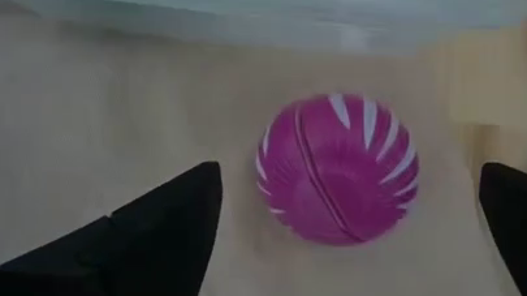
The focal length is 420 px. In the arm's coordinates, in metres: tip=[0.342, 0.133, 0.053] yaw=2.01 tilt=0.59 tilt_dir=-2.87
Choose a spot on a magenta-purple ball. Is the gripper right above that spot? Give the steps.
Magenta-purple ball: at (338, 168)
Where the gripper would land: (338, 191)
Error right in the image ~ 0.000 m
Error up in the image ~ 0.008 m
Image right, in the arm's axes = (cos(yaw), sin(yaw)) = (cos(2.01), sin(2.01)) = (-0.425, 0.905)
Image up, in the arm's axes = (-sin(yaw), cos(yaw)) = (-0.905, -0.425)
Move = error right * image right + error up * image up = 0.000 * (-0.425, 0.905) + 0.008 * (-0.905, -0.425) = (-0.007, -0.003) m
New position = tip + move = (0.342, 0.133) + (-0.007, -0.003) = (0.335, 0.130) m
Length of the move = sqrt((-0.007)**2 + (-0.003)**2) = 0.008 m
Lined up (within 0.02 m)? 0.008 < 0.02, so yes
